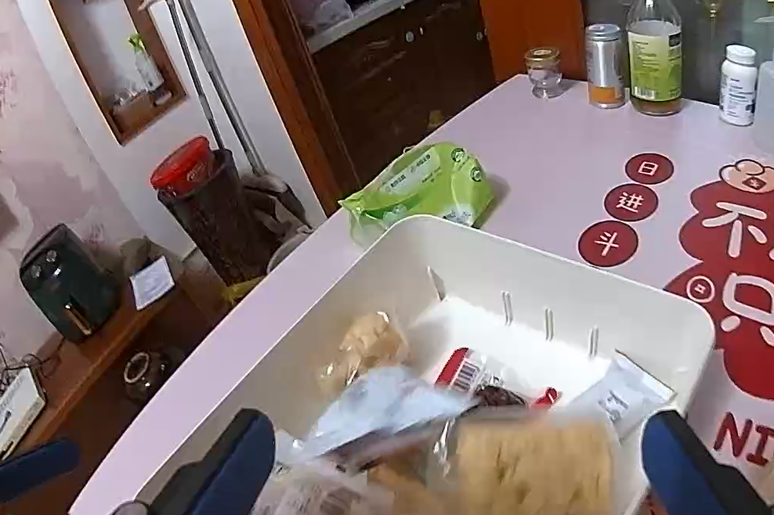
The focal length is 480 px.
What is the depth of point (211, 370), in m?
0.419
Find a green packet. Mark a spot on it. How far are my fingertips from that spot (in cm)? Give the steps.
Where the fingertips would meet: pixel (462, 411), depth ≈ 12.9 cm
Green packet: pixel (440, 179), depth ≈ 47.4 cm
Ahead = object depth - fingertip depth = 47.4 - 12.9 = 34.5 cm
Right of the fingertips ≈ -1.9 cm
Down from the fingertips ≈ -13.6 cm
Distance = √(ahead² + right² + down²) = √(34.5² + (-1.9)² + (-13.6)²) = 37.1 cm
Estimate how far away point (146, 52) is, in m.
1.177
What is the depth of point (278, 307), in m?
0.462
